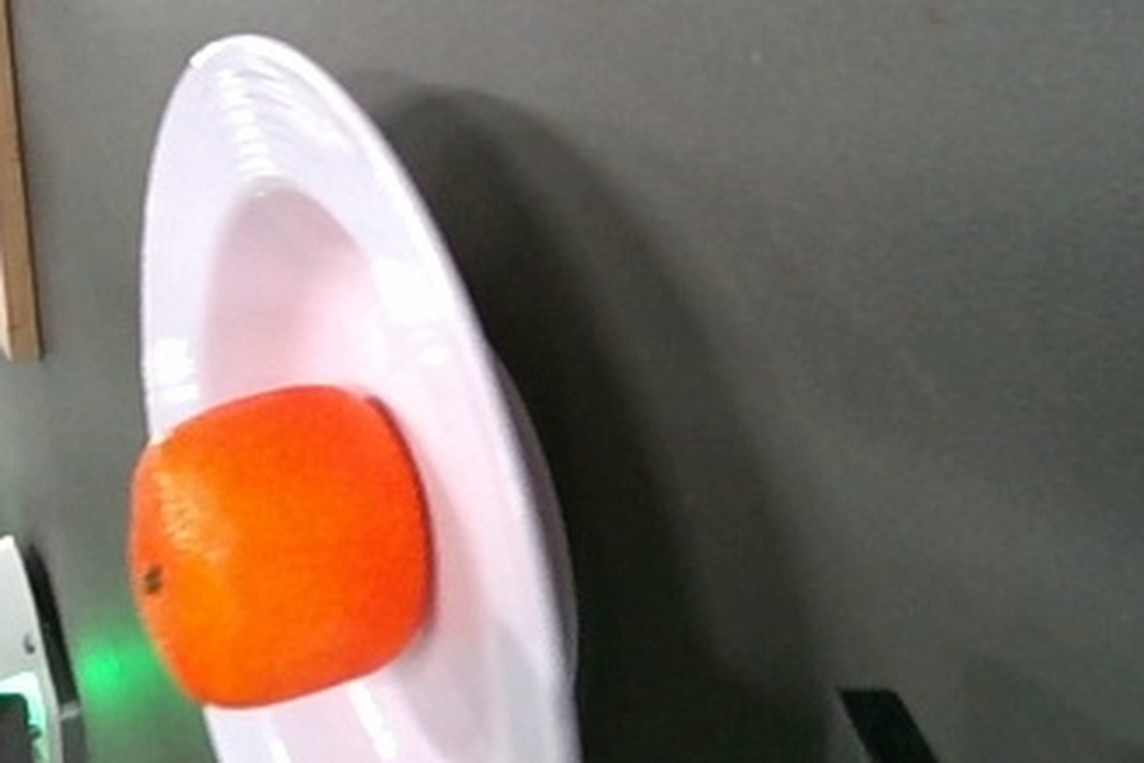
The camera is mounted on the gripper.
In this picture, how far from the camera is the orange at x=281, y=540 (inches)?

Roughly 11 inches.

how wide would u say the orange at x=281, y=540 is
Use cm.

Roughly 6 centimeters.

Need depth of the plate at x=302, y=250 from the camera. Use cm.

Roughly 30 centimeters.

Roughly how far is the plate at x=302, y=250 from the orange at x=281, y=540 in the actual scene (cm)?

Roughly 7 centimeters.

